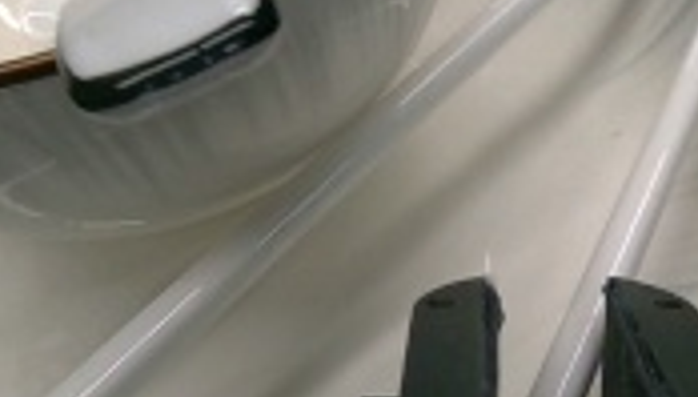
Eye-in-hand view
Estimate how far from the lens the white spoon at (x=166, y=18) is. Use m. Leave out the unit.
0.072

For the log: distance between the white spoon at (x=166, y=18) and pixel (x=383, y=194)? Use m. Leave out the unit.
0.092

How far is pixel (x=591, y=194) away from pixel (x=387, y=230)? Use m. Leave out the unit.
0.037

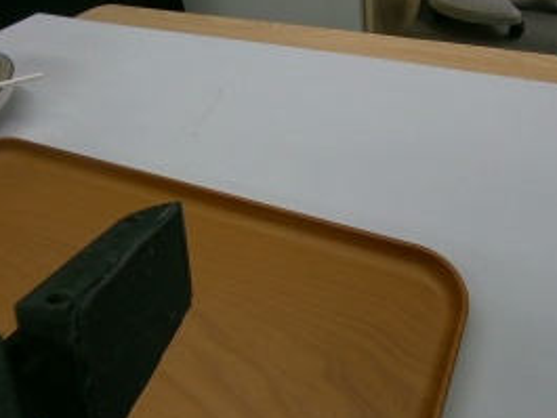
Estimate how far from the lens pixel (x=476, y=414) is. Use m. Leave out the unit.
0.182

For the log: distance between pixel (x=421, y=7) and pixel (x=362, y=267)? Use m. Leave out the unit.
1.863

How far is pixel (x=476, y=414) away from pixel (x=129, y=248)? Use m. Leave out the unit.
0.170

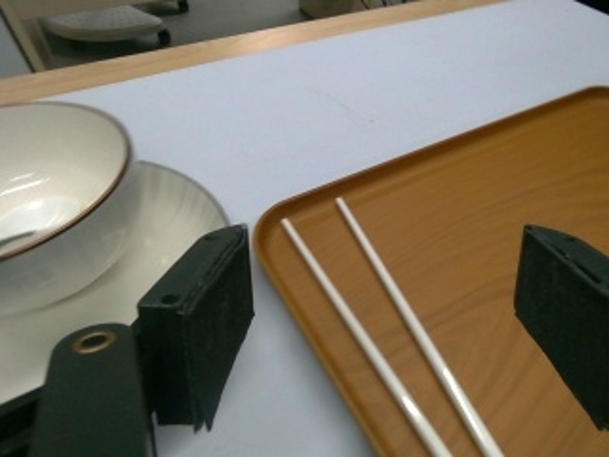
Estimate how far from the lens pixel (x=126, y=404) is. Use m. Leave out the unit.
0.055

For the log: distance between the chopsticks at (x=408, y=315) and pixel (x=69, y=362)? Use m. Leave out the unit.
0.176

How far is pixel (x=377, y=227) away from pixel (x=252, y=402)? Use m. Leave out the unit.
0.126

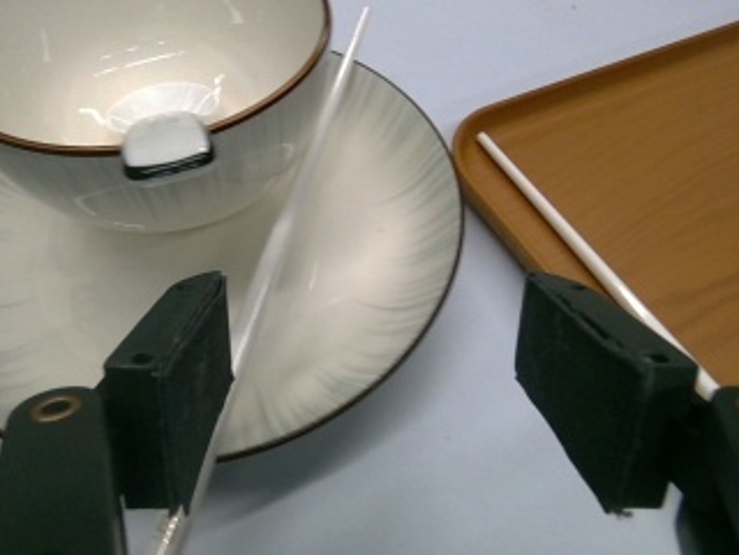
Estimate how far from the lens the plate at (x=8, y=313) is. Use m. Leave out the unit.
0.151

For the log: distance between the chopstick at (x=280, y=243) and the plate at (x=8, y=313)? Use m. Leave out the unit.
0.093

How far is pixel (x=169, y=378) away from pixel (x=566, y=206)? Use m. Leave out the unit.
0.182

